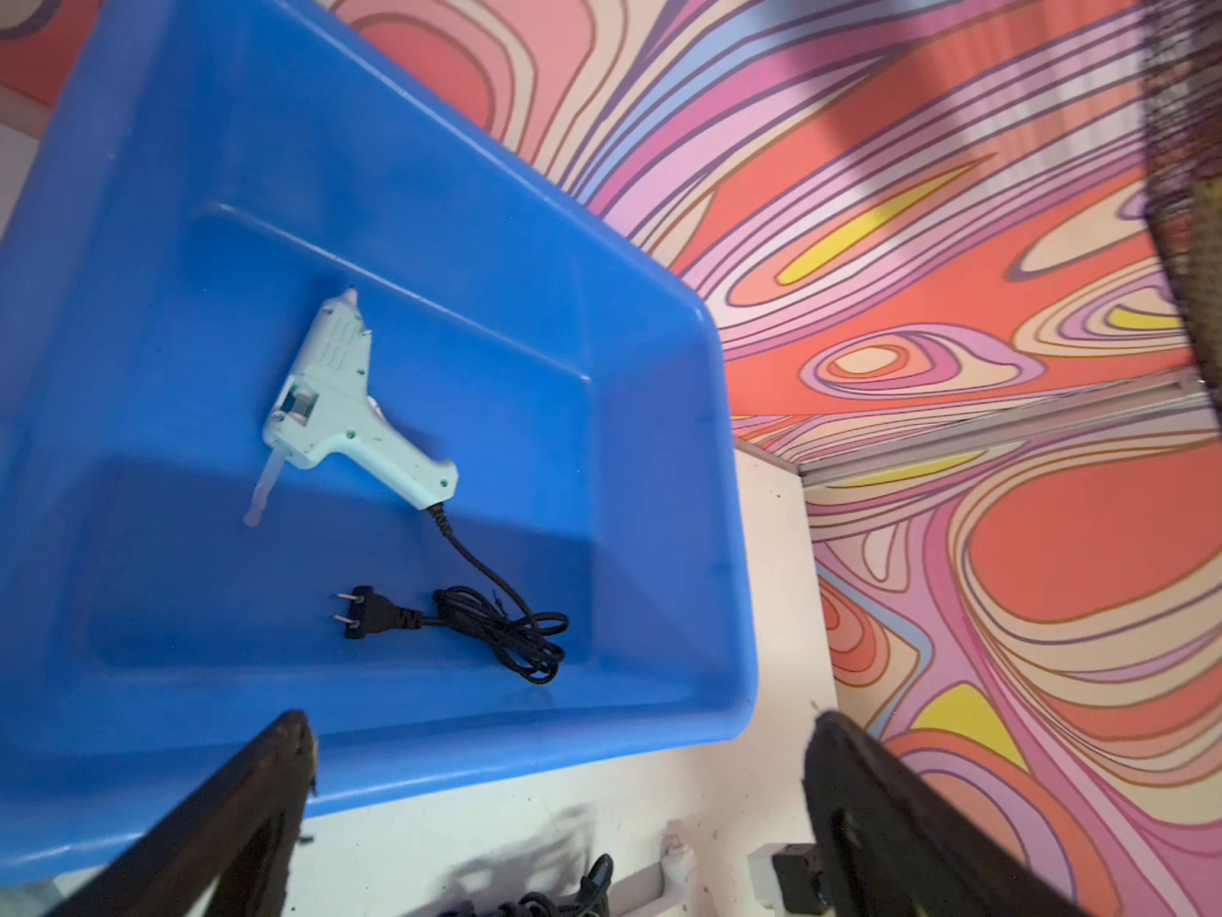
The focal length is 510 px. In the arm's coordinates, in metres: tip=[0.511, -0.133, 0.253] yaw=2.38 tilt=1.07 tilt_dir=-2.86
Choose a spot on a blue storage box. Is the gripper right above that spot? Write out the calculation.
Blue storage box: pixel (74, 635)
Spot straight below the gripper: (248, 705)
Gap right in the image ≈ -0.070 m
Gap up in the image ≈ 0.027 m
Image right, in the arm's axes = (cos(yaw), sin(yaw)) = (cos(2.38), sin(2.38)) = (-0.724, 0.690)
Image up, in the arm's axes = (-sin(yaw), cos(yaw)) = (-0.690, -0.724)
Move = gap right · image right + gap up · image up = -0.070 · (-0.724, 0.690) + 0.027 · (-0.690, -0.724) = (0.032, -0.068) m
New position = tip + move = (0.511, -0.133) + (0.032, -0.068) = (0.543, -0.201) m
Distance to move = √(0.032² + (-0.068)²) = 0.075 m
Lined up (within 0.02 m)? 0.075 ≥ 0.02, so no
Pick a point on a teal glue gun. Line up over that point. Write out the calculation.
Teal glue gun: pixel (323, 418)
Spot straight below the gripper: (248, 705)
Gap right in the image ≈ 0.006 m
Gap up in the image ≈ 0.138 m
Image right, in the arm's axes = (cos(yaw), sin(yaw)) = (cos(2.38), sin(2.38)) = (-0.724, 0.690)
Image up, in the arm's axes = (-sin(yaw), cos(yaw)) = (-0.690, -0.724)
Move = gap right · image right + gap up · image up = 0.006 · (-0.724, 0.690) + 0.138 · (-0.690, -0.724) = (-0.100, -0.096) m
New position = tip + move = (0.511, -0.133) + (-0.100, -0.096) = (0.411, -0.229) m
Distance to move = √((-0.100)² + (-0.096)²) = 0.139 m
Lined up to begin with (within 0.02 m)? 0.139 ≥ 0.02, so no
